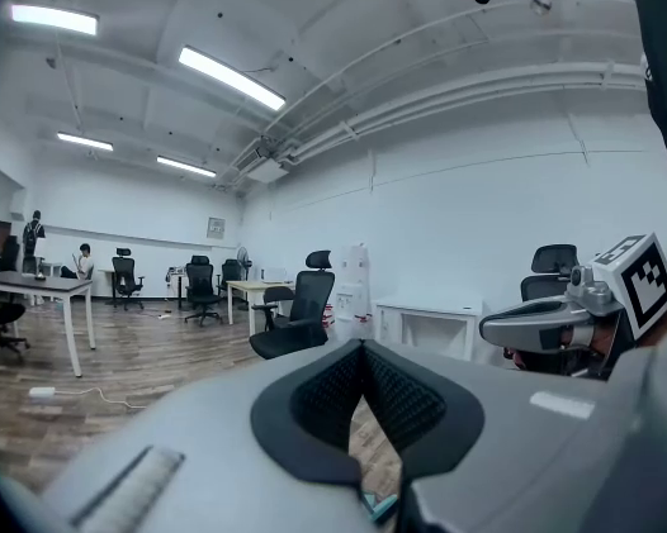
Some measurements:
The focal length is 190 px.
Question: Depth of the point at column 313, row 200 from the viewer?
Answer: The depth of the point at column 313, row 200 is 3.05 m.

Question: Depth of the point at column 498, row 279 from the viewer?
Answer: The depth of the point at column 498, row 279 is 1.38 m.

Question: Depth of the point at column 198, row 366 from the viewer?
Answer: The depth of the point at column 198, row 366 is 1.64 m.

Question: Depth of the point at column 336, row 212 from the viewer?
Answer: The depth of the point at column 336, row 212 is 2.70 m.

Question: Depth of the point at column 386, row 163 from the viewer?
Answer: The depth of the point at column 386, row 163 is 2.18 m.

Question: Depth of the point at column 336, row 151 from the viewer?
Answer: The depth of the point at column 336, row 151 is 2.76 m.

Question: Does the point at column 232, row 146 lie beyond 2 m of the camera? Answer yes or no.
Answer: Yes

